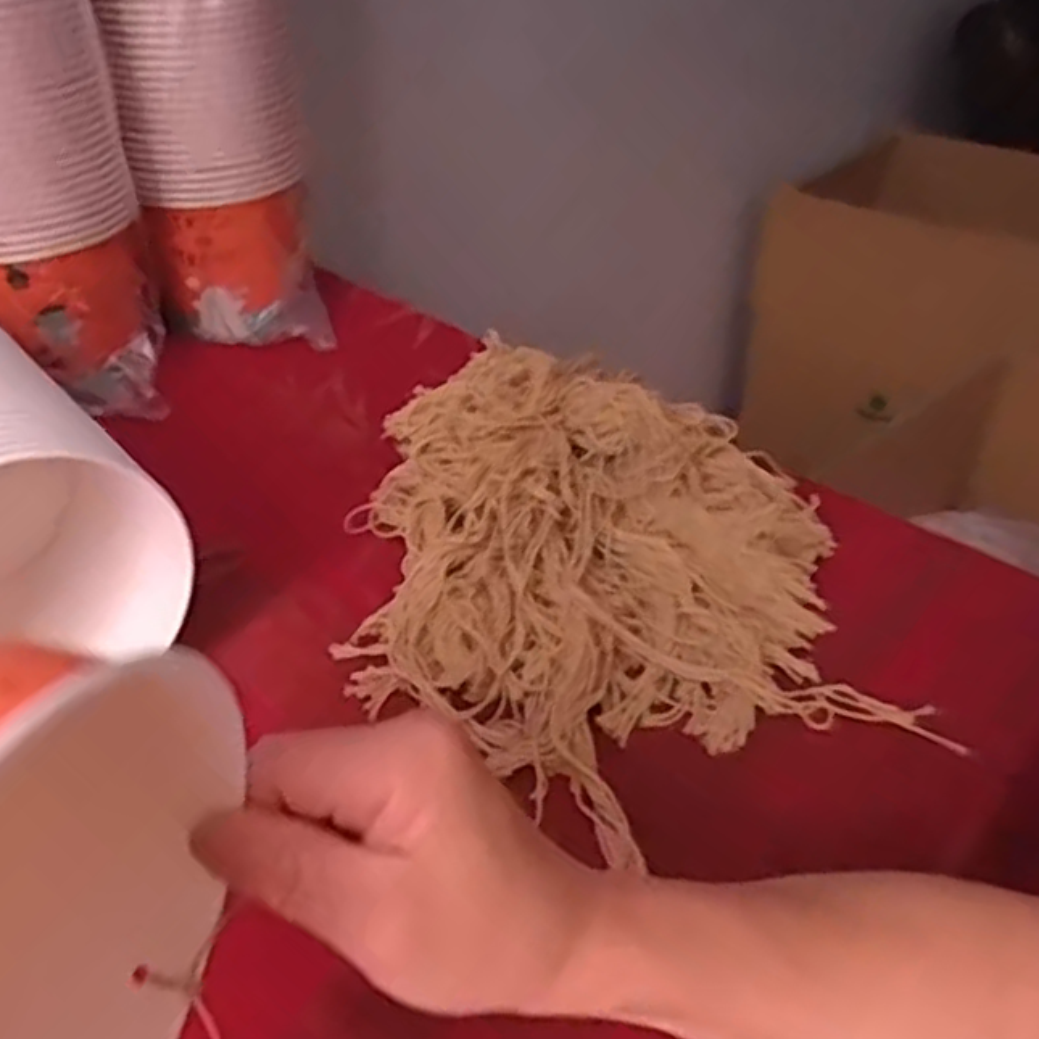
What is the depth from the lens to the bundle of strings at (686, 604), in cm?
56.3
